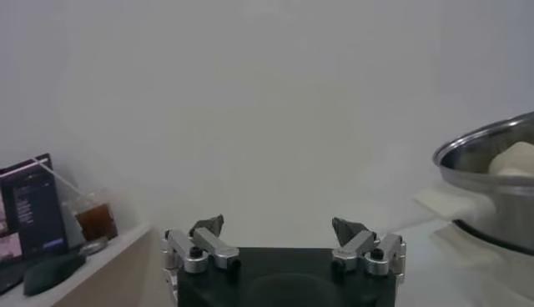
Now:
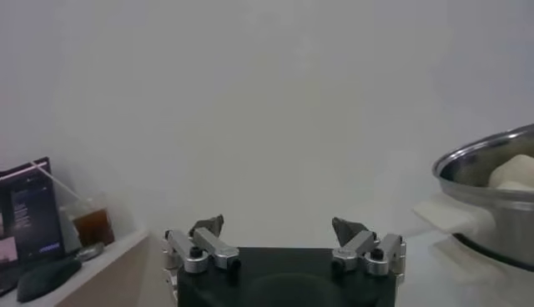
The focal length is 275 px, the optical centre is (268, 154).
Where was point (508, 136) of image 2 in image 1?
[508, 124]
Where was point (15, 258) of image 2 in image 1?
[19, 253]
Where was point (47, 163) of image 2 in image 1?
[48, 159]
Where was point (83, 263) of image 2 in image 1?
[88, 257]
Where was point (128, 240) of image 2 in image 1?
[130, 235]
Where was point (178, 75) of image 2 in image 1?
[177, 69]
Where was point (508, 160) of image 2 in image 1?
[508, 148]
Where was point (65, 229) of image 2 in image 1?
[68, 224]
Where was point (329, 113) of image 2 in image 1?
[329, 105]
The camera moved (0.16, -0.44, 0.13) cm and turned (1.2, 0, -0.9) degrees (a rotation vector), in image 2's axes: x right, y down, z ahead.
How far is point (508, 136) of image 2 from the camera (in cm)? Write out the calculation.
Match in image 1: (508, 124)
Lens distortion: small
Without the rotation = (508, 124) rotated by (-1.2, 0, 0.9) degrees = (508, 134)
Disparity in y = 134 − 136 = -2 px, too small to triangulate
Estimated depth ≈ 39.7 cm
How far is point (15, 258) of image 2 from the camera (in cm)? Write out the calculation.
Match in image 1: (19, 253)
Lens distortion: small
Without the rotation = (19, 253) rotated by (-1.2, 0, 0.9) degrees = (16, 256)
Disparity in y = 256 − 258 = -2 px, too small to triangulate
Estimated depth ≈ 67.8 cm
